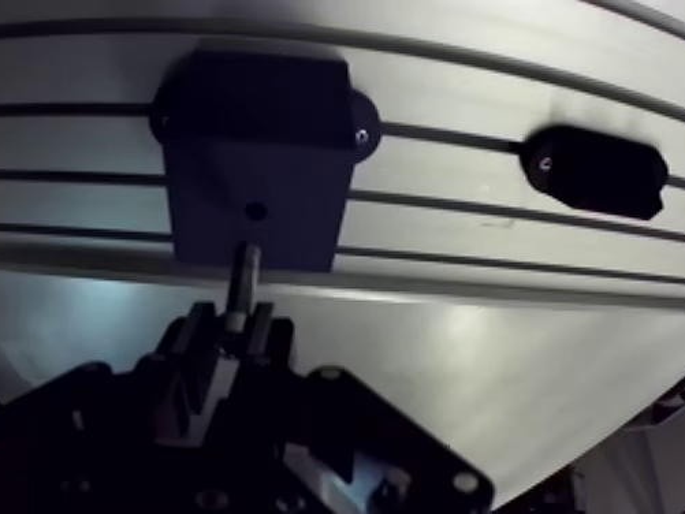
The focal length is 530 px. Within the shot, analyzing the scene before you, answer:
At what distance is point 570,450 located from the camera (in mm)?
660

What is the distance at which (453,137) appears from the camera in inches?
11.02

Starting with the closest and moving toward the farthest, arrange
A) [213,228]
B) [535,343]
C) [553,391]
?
[213,228]
[535,343]
[553,391]

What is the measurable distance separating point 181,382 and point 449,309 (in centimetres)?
27.8

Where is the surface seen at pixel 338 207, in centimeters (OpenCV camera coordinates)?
(-0.2, -2.1, 21.6)

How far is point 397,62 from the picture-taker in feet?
0.782

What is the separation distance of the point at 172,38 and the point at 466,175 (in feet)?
0.580

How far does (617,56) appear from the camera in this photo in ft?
0.756

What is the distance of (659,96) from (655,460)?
2.513 metres

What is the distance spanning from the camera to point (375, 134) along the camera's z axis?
262 mm

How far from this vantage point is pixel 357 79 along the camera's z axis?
246 millimetres

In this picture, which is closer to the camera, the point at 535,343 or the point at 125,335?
the point at 125,335

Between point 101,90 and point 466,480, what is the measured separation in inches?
9.61

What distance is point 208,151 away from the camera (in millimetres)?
191

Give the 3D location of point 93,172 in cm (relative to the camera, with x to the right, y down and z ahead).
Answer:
(-14.7, -5.1, 28.3)

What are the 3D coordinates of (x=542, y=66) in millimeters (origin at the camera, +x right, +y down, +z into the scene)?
(104, -99, 246)

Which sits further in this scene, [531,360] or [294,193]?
[531,360]

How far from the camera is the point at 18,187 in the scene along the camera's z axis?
28.3cm

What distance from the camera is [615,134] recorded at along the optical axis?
0.888 ft

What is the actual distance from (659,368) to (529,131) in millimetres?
369

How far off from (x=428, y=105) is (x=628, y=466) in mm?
2630

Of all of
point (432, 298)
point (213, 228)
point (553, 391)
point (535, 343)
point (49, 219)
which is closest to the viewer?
point (213, 228)

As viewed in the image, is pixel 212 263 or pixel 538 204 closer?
pixel 212 263
